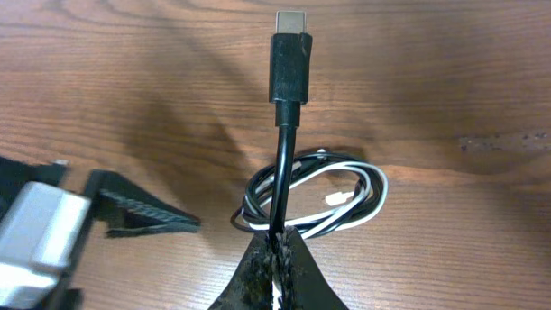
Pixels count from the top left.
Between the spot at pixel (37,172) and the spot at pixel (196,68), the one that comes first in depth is the spot at pixel (37,172).
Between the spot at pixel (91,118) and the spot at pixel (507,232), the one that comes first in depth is the spot at pixel (507,232).
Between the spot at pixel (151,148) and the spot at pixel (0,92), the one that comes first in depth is the spot at pixel (151,148).
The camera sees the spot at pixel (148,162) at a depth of 35.3 cm.
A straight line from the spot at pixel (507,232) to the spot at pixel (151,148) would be 38.5 cm long.
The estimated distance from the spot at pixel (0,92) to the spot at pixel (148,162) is 27.8 cm.
